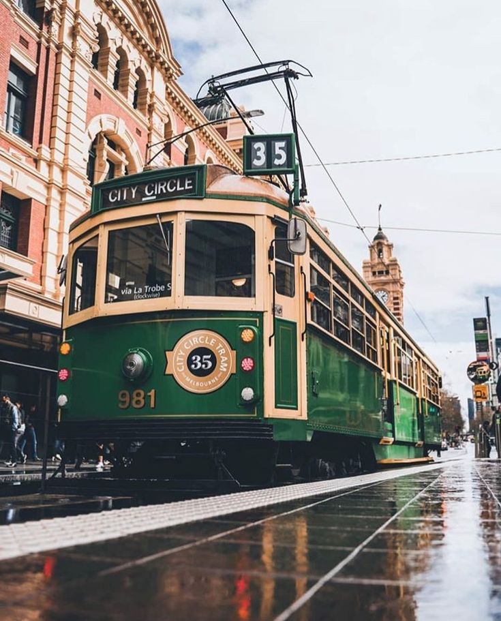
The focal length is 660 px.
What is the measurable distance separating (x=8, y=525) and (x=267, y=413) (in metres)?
3.25

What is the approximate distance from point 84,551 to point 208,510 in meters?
1.66

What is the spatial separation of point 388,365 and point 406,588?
435 inches

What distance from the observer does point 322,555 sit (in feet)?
9.62

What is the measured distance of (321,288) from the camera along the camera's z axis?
27.0ft

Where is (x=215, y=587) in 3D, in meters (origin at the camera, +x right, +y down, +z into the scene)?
(-0.12, 0.97, 2.30)

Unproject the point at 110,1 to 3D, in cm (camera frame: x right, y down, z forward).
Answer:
(-425, -941, 2006)

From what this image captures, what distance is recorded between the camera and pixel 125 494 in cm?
630

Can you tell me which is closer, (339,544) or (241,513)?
(339,544)

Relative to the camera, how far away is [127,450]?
7.51 meters

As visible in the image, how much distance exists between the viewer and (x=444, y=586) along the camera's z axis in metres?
2.38

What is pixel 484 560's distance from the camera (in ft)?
9.39

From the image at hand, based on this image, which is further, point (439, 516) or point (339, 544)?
point (439, 516)

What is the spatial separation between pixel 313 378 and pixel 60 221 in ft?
38.7

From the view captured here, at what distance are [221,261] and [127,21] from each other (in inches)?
661

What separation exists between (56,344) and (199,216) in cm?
1141

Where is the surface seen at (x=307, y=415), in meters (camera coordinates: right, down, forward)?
(0.62, 1.15, 7.21)

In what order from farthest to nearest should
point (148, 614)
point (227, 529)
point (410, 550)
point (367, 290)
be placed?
point (367, 290) > point (227, 529) > point (410, 550) > point (148, 614)

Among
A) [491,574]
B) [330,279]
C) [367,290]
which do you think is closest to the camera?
[491,574]

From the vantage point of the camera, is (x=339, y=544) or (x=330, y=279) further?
(x=330, y=279)

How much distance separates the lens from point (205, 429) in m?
6.40

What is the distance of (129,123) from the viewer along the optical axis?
21.1 metres

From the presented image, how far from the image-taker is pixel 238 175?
7477 mm
